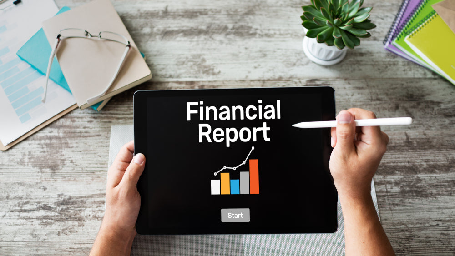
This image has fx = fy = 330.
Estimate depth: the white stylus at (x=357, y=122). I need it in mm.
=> That's 460 mm.
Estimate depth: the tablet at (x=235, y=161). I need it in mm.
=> That's 497 mm.
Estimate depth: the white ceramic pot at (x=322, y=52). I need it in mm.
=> That's 587 mm.
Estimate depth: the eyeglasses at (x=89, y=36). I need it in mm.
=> That's 590 mm.
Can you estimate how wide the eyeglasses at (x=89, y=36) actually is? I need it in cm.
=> About 14.8 cm, judging by the image.
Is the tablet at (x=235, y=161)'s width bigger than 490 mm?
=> no
